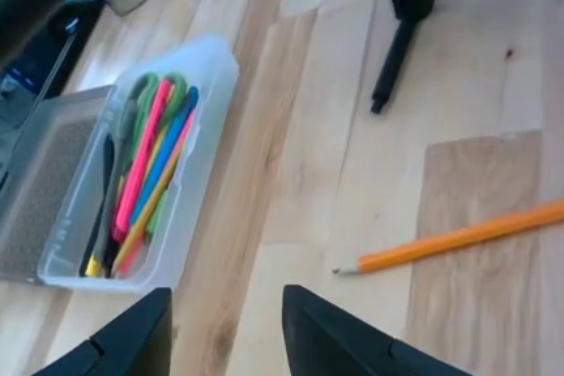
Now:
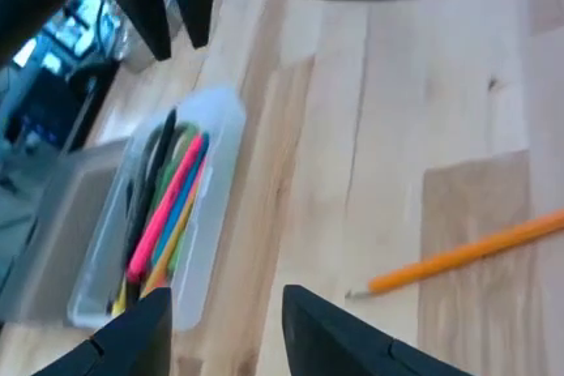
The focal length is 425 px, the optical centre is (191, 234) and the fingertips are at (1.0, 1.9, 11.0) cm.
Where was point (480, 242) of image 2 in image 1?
[481, 227]
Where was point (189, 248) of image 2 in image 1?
[171, 211]
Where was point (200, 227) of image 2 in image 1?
[183, 189]
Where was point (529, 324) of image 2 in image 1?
[524, 315]
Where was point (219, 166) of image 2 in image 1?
[207, 124]
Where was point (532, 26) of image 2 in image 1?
out of view
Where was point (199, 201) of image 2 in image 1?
[183, 160]
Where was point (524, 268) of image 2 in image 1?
[524, 256]
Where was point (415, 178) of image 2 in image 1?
[417, 153]
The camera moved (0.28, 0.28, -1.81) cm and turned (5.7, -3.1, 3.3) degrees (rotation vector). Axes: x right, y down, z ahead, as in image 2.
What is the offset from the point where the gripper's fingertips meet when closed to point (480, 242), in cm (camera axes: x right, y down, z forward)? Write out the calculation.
In image 1: (481, 227)
Lens distortion: small
Without the rotation = (481, 227) rotated by (-5.7, 3.1, -3.3) degrees = (517, 252)
Disparity in x = 517 - 480 = 37 px
Pixels from centre = 517 - 191 = 326 px
Depth = (focal length * move right - pixels from centre * move ahead) / disparity = (425 * 0.28 - 326 * (-1.81)) / 37 = (119 - (-590.06)) / 37 = 709.06 / 37 = 19.2 cm
Right of the camera ≈ 13.3 cm
Down from the camera ≈ 0.4 cm
Offset = (right, down, depth) - fingertips = (13.3, 0.4, 19.2) - (1.0, 1.9, 11.0) = (12.3, -1.5, 8.2) cm
Is that point where the fingertips would close? no
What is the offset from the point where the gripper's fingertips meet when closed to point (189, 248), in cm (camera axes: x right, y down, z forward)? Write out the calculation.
In image 1: (171, 211)
Lens distortion: small
Without the rotation = (171, 211) rotated by (-5.7, 3.1, -3.3) degrees = (194, 254)
Disparity in y = 254 - 248 = 6 px, too small to triangulate
Depth ≈ 29.2 cm
Right of the camera = (x - centre x) * depth / focal length = (189 - 191) * 29.2 / 425 = -0.1 cm
Down from the camera = (y - centre y) * depth / focal length = (248 - 234) * 29.2 / 425 = 1.0 cm
Offset = (right, down, depth) - fingertips = (-0.1, 1.0, 29.2) - (1.0, 1.9, 11.0) = (-1.1, -0.9, 18.2) cm
Is that point where the fingertips would close? no
